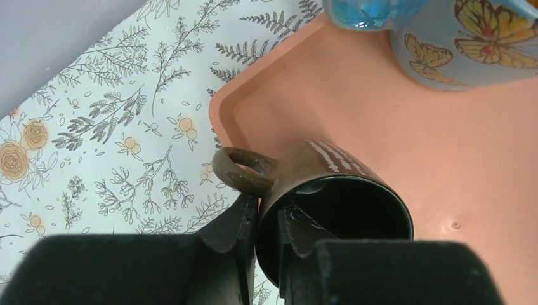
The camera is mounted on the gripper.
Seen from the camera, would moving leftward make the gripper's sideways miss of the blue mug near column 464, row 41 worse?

yes

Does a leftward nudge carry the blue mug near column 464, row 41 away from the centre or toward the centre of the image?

toward the centre

